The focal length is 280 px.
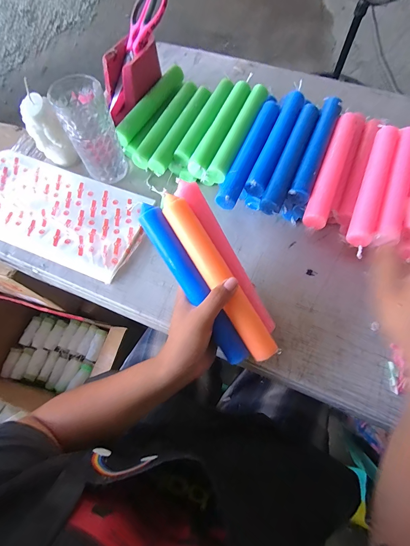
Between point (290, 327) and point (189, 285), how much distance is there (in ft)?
0.510

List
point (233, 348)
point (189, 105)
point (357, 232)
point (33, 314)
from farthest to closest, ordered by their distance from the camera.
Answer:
point (33, 314) > point (189, 105) > point (357, 232) > point (233, 348)

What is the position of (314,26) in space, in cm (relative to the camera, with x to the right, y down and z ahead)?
(74.7, -168.5, 187.7)

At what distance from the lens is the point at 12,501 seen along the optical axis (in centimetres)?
18.9

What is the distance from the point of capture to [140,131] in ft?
1.561

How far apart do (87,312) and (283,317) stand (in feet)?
2.083

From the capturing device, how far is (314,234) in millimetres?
415

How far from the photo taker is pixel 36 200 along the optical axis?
1.446 ft

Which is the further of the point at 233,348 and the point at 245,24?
the point at 245,24

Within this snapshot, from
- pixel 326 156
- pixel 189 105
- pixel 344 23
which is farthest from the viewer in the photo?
pixel 344 23

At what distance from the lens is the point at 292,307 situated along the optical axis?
37.4cm

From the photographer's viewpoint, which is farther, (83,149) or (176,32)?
(176,32)

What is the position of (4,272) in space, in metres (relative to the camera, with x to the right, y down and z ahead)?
(-0.419, 0.000, 0.574)

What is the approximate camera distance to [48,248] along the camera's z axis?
40.8 centimetres

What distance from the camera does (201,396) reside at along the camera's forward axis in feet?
1.675

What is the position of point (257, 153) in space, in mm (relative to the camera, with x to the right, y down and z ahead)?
(75, -171, 394)

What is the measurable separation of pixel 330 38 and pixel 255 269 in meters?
2.206

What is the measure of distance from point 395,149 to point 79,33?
253.4 cm

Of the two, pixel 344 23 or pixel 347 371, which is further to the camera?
pixel 344 23

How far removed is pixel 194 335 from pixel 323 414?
0.377 m

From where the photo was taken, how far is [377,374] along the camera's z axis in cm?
33.6

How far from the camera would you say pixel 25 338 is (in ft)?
3.124

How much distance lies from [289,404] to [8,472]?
1.362 ft
